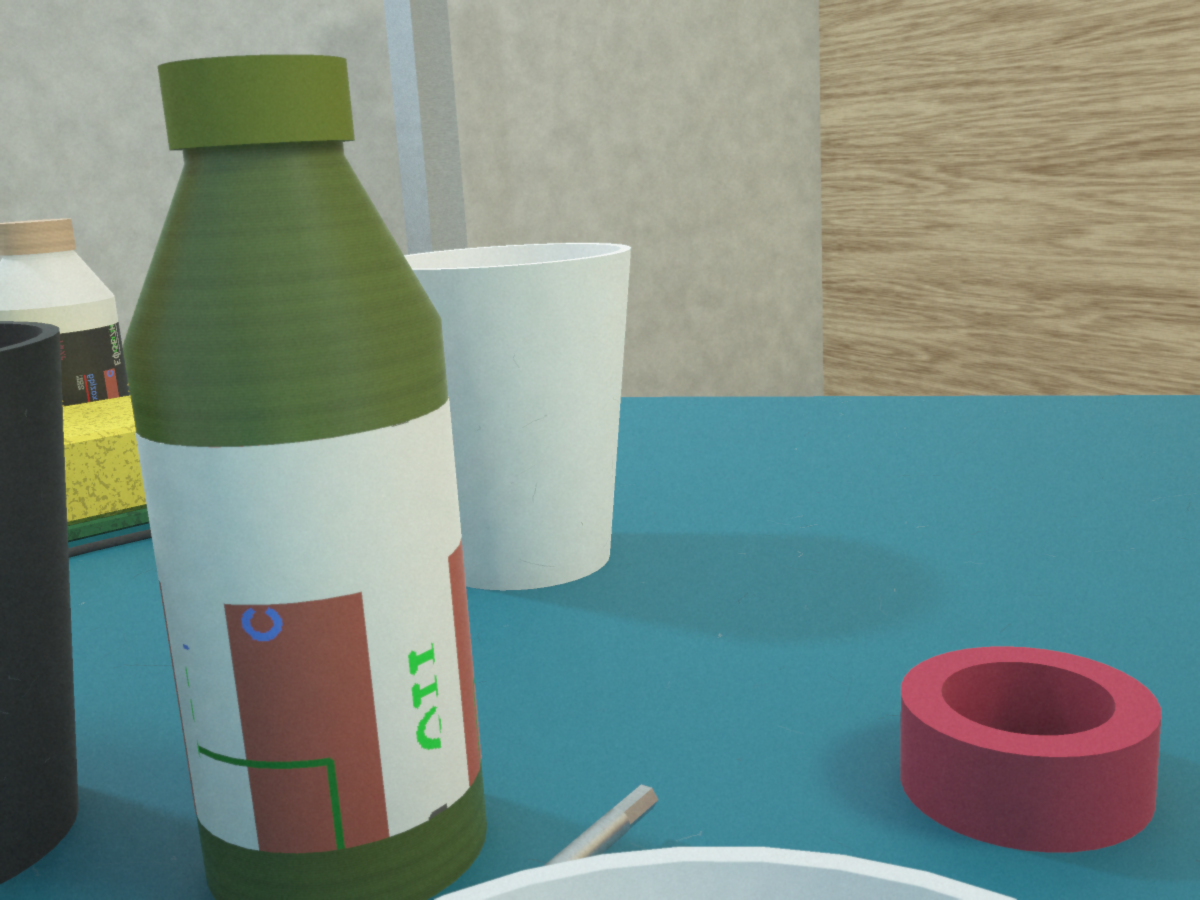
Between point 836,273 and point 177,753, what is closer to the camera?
point 177,753

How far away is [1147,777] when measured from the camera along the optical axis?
0.215 m

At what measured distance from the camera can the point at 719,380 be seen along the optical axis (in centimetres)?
336.2

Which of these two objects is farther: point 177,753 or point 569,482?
point 569,482

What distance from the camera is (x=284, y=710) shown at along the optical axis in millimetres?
193

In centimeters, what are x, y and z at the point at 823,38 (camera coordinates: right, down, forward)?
(62.6, -115.2, 329.9)

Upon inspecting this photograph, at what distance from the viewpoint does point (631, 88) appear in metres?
3.052

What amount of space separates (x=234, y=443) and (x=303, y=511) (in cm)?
1.5

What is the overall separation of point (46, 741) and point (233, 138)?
0.405 feet

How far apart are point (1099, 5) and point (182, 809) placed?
108.89 inches

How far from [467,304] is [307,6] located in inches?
100.59

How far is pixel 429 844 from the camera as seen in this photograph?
0.681 feet

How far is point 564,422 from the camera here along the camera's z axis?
34.3 centimetres

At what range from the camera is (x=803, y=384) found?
3.516 meters

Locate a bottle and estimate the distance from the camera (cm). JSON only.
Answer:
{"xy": [303, 502], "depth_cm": 18.5}

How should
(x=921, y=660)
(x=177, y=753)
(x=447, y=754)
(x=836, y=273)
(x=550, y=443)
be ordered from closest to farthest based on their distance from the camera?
(x=447, y=754)
(x=177, y=753)
(x=921, y=660)
(x=550, y=443)
(x=836, y=273)

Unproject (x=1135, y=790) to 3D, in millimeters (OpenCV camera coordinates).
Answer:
(97, 62, 213)

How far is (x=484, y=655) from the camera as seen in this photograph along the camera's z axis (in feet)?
1.021
